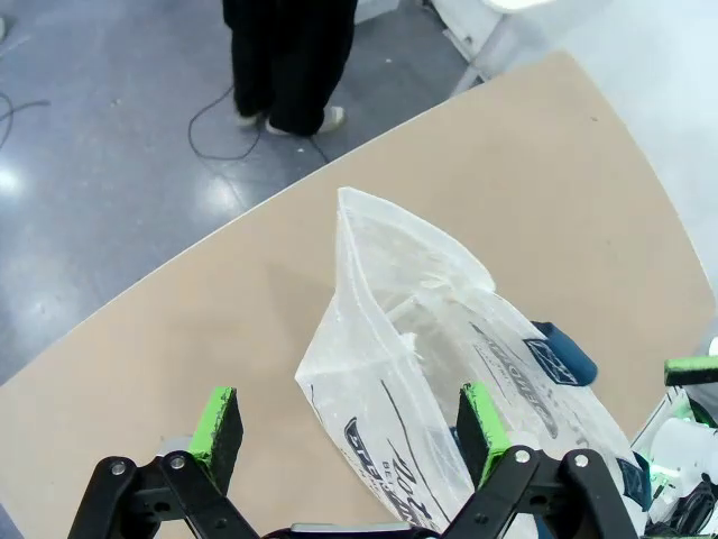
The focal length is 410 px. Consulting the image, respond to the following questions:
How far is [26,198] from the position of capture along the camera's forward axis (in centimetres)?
116.1

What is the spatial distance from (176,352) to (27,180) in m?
1.357

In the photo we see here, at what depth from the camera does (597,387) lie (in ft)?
1.576

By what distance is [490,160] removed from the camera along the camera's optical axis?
0.513 metres

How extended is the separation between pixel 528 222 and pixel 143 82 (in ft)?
4.842

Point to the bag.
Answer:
(426, 359)

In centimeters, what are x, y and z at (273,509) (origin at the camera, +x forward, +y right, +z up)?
(41.0, -8.8, -26.4)

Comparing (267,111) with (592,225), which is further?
(267,111)

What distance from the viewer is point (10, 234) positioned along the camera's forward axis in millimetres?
1131

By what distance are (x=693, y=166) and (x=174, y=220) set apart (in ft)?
5.786

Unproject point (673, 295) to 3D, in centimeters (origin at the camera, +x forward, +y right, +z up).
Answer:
(52.3, 53.6, -2.9)

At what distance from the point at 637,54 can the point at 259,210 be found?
1314 millimetres

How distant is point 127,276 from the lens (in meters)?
1.180

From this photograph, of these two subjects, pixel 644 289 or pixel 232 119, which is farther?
pixel 232 119

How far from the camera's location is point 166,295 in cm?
42.9

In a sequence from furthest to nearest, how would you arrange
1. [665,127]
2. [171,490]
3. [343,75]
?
1. [343,75]
2. [665,127]
3. [171,490]

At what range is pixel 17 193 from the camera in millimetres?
1158

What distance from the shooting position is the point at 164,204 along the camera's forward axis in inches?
48.62
